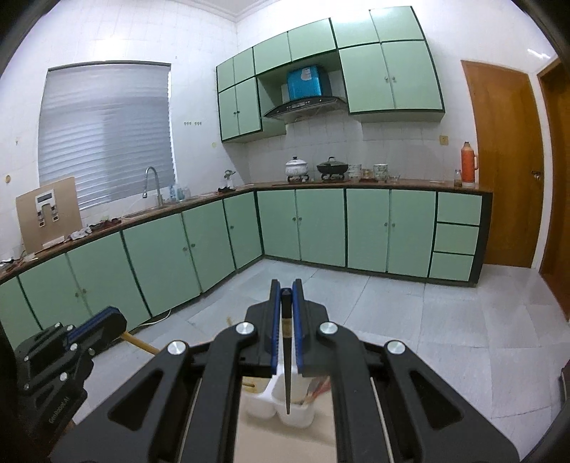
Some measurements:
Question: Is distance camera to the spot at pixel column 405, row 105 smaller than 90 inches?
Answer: Yes

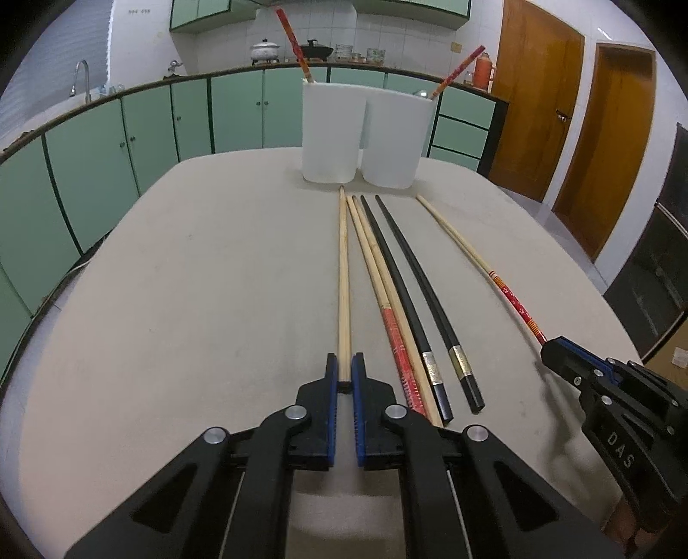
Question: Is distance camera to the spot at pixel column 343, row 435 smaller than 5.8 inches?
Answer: Yes

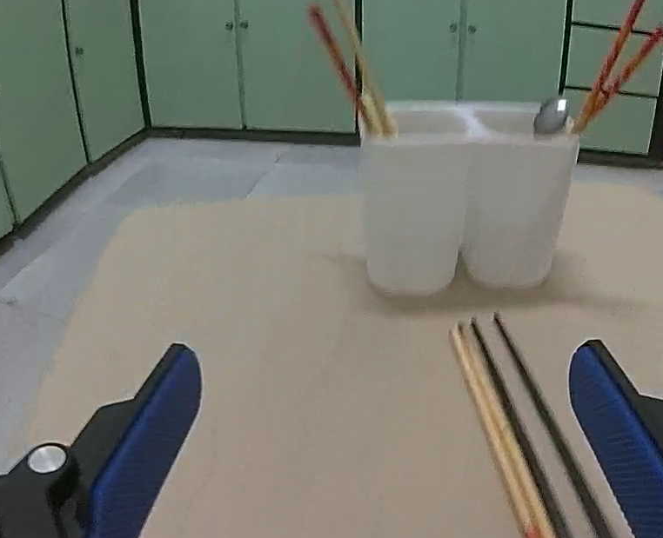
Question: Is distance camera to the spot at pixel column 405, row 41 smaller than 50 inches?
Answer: No

